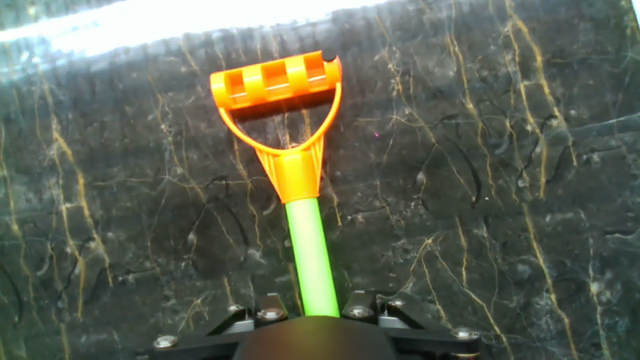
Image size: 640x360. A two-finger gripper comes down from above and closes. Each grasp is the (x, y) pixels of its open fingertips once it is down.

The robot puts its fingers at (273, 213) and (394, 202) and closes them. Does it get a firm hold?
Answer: No

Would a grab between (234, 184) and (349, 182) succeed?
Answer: Yes

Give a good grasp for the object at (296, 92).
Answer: [[214, 131], [357, 97]]

